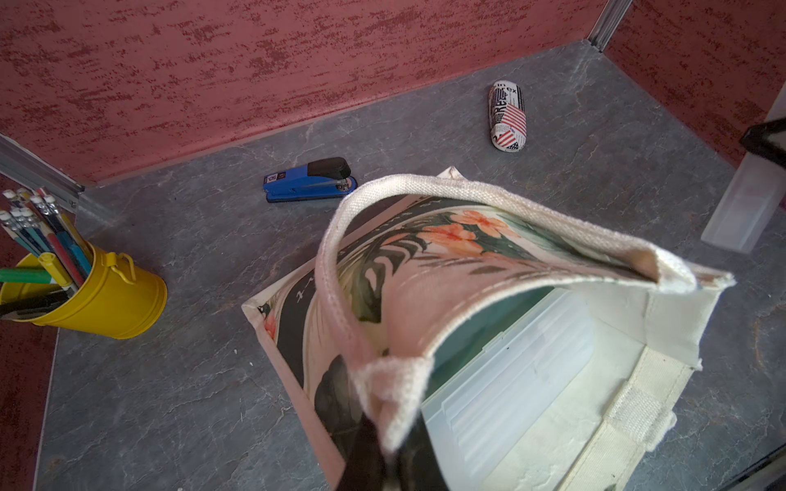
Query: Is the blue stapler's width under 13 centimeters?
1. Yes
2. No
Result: 1. Yes
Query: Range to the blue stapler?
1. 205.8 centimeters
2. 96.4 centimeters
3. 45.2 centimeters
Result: 3. 45.2 centimeters
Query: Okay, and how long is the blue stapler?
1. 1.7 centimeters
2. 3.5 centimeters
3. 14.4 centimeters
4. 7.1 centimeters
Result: 3. 14.4 centimeters
